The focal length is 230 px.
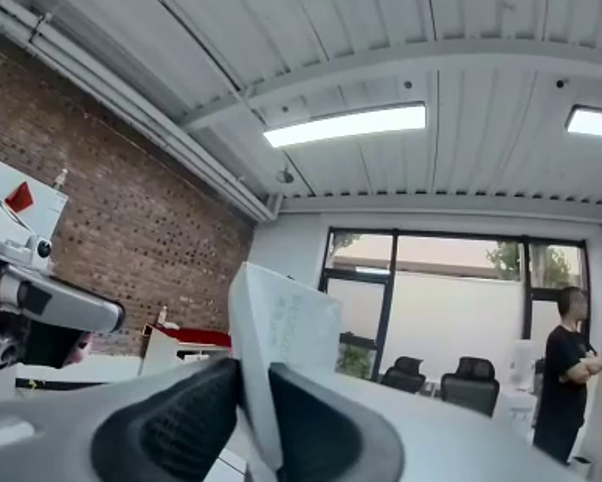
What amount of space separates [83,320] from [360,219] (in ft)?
10.808

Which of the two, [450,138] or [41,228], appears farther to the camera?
[450,138]

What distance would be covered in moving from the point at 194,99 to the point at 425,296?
338.8 cm

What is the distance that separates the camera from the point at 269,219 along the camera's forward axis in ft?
11.400

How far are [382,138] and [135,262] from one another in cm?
263.6

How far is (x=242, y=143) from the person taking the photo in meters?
2.444

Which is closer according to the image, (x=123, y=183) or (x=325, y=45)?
(x=325, y=45)

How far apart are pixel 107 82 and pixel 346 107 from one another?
6.312ft

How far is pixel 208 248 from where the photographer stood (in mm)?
2785

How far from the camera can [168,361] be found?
1726mm

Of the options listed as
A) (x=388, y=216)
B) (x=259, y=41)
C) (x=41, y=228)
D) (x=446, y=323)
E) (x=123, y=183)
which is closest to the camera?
(x=41, y=228)

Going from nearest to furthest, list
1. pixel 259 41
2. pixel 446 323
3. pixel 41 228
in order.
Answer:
pixel 41 228, pixel 259 41, pixel 446 323

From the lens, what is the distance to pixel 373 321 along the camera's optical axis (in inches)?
113.90

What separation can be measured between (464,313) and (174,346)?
3.190m

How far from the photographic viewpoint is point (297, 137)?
1744 mm

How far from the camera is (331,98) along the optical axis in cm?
176.9

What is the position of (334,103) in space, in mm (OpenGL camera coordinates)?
(306, 1139, -1810)

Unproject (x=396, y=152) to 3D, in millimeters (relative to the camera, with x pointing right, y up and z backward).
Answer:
(967, 871, -2250)

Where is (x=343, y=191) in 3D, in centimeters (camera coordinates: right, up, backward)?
(57.5, 65.8, -312.2)

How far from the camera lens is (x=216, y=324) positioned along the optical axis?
294.1 cm

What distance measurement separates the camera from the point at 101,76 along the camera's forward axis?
3.706 ft

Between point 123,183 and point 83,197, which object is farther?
point 123,183

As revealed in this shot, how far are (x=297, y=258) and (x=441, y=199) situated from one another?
6.596 ft
